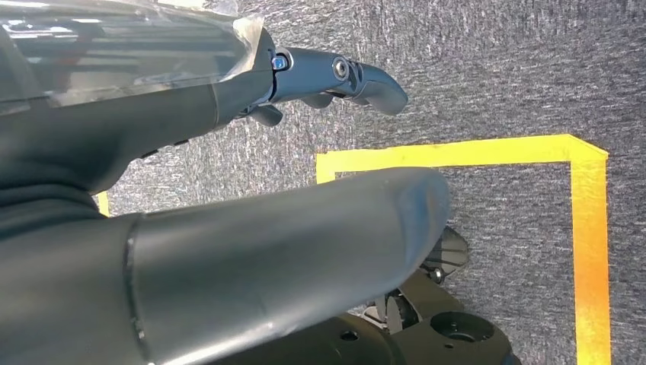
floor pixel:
[496, 75]
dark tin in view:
no
